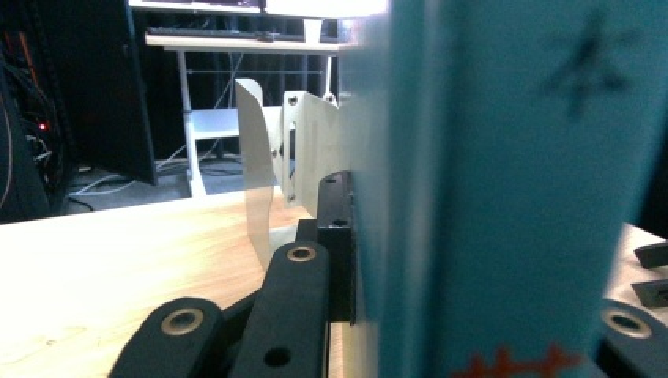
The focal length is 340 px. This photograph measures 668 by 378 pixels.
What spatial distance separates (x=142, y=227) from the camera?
1.271 feet

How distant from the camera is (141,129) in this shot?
4.680 feet

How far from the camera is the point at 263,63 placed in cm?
196.8

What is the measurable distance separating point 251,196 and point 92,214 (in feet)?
0.740

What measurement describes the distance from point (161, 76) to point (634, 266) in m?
1.878

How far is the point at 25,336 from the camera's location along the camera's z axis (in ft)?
0.828

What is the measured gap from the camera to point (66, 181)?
1.552 m

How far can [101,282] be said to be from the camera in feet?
1.001

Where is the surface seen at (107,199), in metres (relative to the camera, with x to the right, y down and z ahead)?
(-1.091, 0.046, 1.640)

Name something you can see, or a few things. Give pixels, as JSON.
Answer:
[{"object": "rack", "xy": [268, 158]}]

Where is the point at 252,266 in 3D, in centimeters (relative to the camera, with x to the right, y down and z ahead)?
(-8.0, 7.7, 33.9)

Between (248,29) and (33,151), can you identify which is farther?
(248,29)

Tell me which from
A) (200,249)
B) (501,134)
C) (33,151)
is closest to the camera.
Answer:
(501,134)

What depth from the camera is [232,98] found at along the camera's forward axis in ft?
6.500

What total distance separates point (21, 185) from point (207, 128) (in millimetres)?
800

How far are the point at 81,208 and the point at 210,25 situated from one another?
1.026 m

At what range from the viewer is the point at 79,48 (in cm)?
140.0

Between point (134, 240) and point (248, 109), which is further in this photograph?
point (134, 240)
